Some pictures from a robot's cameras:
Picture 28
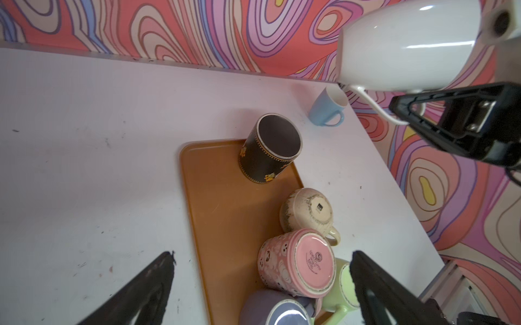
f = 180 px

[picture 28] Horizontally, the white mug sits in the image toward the right.
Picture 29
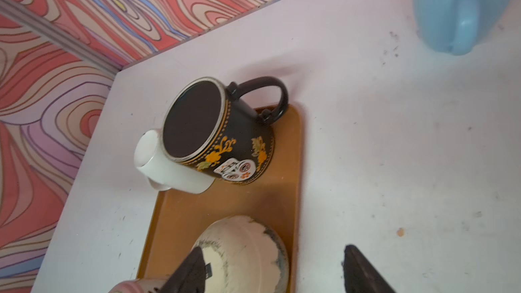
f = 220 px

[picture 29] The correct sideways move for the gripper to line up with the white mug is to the left.
